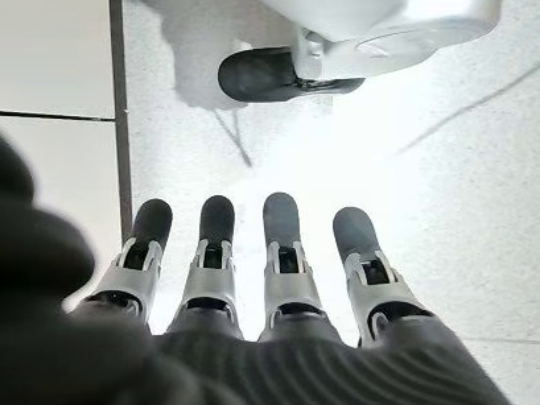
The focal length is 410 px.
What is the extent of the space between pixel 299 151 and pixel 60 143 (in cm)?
31.7

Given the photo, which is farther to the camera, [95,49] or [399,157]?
[399,157]

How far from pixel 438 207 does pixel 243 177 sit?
26.0cm

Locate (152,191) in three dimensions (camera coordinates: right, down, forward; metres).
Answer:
(-0.165, -0.015, 0.567)

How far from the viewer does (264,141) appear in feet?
1.87

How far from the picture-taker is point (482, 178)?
0.59m

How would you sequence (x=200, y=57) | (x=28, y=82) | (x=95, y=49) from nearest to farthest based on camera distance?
(x=28, y=82) → (x=95, y=49) → (x=200, y=57)

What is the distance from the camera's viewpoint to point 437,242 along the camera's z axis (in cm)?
60.1

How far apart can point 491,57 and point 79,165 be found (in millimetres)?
506

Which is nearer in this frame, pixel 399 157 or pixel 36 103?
pixel 36 103

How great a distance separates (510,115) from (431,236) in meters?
0.18

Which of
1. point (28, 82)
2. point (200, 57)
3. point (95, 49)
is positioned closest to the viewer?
point (28, 82)

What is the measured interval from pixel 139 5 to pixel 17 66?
11.42 inches

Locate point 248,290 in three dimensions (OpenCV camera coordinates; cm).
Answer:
(-3.2, 12.6, 60.3)

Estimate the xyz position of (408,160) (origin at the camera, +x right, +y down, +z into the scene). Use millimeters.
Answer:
(179, -57, 581)

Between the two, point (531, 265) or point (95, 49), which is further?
point (531, 265)

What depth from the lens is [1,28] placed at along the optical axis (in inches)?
10.59

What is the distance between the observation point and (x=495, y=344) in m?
0.62

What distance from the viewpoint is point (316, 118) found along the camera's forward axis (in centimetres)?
56.7

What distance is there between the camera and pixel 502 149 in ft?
1.91

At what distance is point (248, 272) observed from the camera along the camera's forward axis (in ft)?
1.96

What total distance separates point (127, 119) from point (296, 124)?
0.757 feet

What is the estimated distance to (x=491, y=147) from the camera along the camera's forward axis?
580 millimetres
